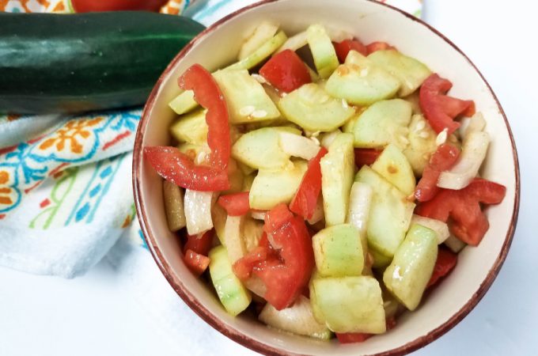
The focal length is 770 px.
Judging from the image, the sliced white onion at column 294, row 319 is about 3.0 cm long.
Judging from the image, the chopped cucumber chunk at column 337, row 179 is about 3.7 cm long.
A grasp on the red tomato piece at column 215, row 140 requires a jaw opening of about 3.6 cm.
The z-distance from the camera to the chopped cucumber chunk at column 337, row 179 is 31.2 cm.
